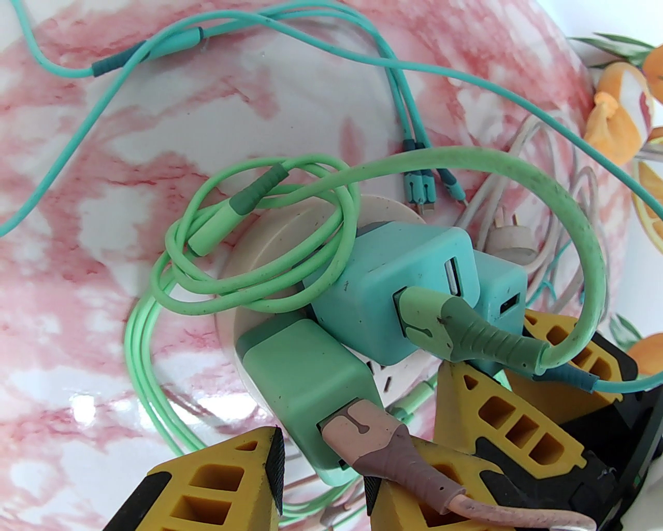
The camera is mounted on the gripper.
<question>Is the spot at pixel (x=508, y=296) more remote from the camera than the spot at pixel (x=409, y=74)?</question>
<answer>no</answer>
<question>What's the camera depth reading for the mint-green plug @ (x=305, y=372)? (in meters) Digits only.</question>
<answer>0.084</answer>
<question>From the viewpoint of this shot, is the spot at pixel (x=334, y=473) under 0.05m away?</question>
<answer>no</answer>
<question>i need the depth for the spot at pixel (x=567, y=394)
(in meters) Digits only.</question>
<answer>0.097</answer>
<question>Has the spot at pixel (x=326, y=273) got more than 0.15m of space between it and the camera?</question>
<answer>no</answer>
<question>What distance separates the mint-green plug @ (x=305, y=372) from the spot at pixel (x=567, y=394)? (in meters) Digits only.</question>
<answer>0.098</answer>
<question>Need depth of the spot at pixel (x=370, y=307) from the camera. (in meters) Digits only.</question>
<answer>0.082</answer>
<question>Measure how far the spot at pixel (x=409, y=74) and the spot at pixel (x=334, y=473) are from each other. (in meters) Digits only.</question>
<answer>0.177</answer>
